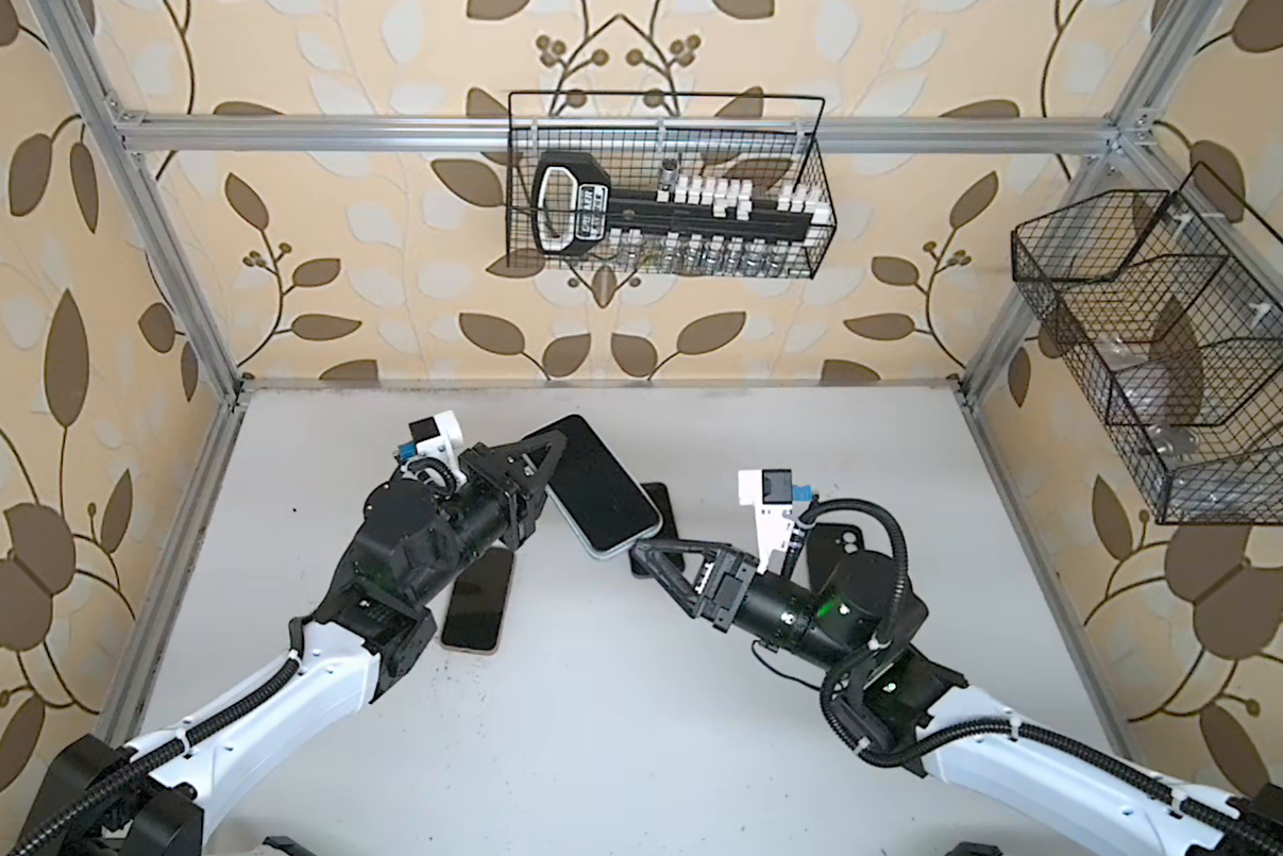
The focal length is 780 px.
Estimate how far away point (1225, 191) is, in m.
0.764
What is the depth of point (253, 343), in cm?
121.7
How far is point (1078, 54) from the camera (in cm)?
87.2
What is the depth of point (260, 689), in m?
0.522
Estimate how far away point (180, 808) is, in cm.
42.6
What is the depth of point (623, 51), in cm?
87.3
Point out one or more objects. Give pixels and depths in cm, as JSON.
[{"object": "black tool in basket", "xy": [576, 211], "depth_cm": 85.2}]
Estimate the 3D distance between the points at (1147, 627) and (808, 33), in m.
0.773
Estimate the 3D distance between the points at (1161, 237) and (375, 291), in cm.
95.5
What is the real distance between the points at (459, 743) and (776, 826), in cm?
35.2
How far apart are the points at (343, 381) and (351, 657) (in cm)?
77.1
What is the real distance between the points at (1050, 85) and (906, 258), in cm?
25.7
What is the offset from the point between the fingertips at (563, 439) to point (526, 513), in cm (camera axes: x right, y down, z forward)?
-3.4, 6.7, -4.7
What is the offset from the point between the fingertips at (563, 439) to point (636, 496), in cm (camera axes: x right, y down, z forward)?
6.5, 5.2, -3.5
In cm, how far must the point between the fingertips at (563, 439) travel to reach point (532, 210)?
27.8
